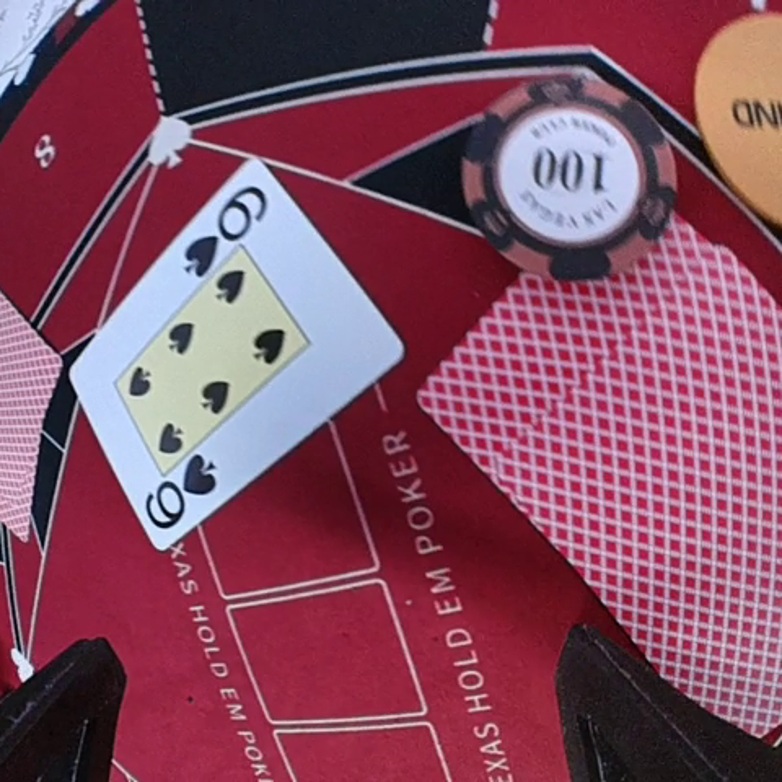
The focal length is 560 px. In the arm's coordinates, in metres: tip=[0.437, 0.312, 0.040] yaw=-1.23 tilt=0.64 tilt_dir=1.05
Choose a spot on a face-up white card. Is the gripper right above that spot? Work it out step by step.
Face-up white card: pixel (248, 334)
Spot straight below the gripper: (383, 627)
Gap right in the picture ≈ -0.030 m
Gap up in the picture ≈ 0.067 m
Picture right, in the arm's axes = (cos(yaw), sin(yaw)) = (cos(-1.23), sin(-1.23)) = (0.334, -0.942)
Picture up, in the arm's axes = (-sin(yaw), cos(yaw)) = (0.942, 0.334)
Move = gap right × picture right + gap up × picture up = -0.030 × (0.334, -0.942) + 0.067 × (0.942, 0.334) = (0.053, 0.051) m
Target = tip + move = (0.437, 0.312) + (0.053, 0.051) = (0.490, 0.363) m
Length of the move = √(0.053² + 0.051²) = 0.074 m
Lined up (within 0.02 m)? 0.074 ≥ 0.02, so no
